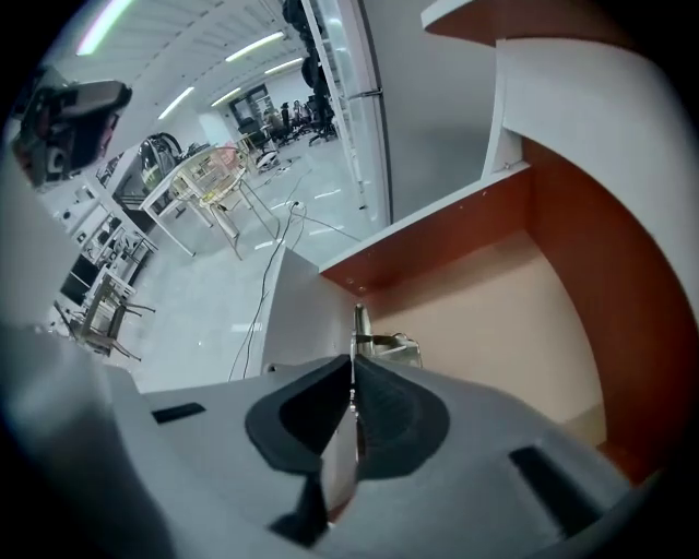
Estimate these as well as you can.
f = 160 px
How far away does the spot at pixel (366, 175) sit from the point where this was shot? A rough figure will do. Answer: roughly 25 in
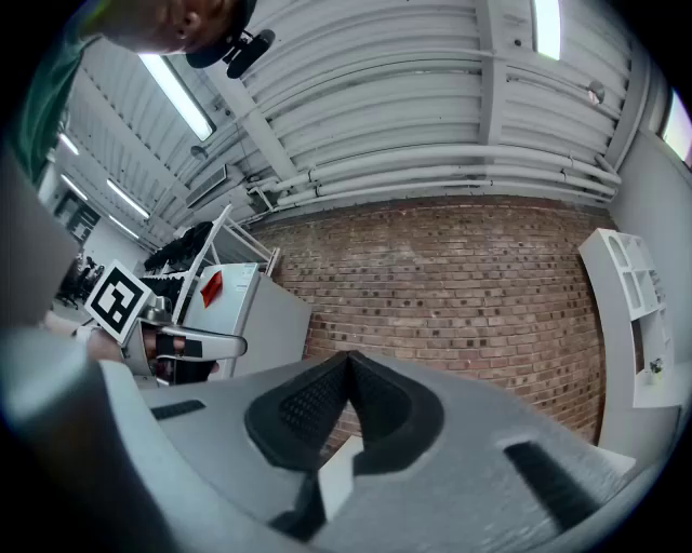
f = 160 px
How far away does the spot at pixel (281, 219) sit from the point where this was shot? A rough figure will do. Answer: roughly 74 in
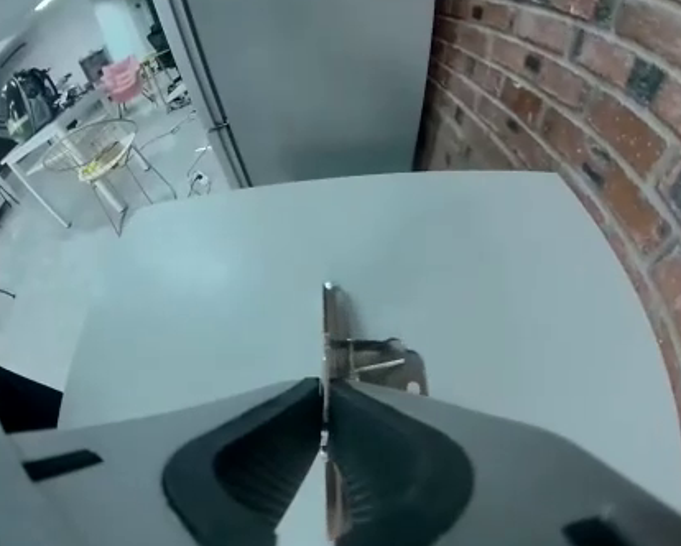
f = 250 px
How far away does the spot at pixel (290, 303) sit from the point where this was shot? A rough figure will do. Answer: roughly 8 in
